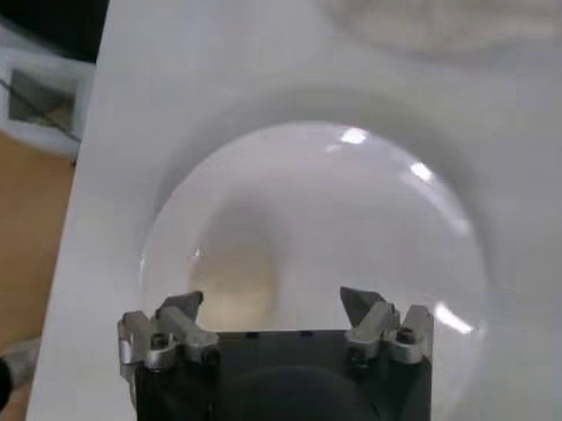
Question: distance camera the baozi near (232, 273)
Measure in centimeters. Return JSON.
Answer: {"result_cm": 36.1}

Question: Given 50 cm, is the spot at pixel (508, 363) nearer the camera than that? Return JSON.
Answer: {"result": true}

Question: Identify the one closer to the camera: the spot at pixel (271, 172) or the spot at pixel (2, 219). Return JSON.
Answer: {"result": "spot at pixel (271, 172)"}

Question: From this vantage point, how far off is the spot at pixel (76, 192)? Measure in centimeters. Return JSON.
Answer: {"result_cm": 36.9}

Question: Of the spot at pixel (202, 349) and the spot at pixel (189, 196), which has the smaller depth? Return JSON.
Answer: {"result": "spot at pixel (202, 349)"}

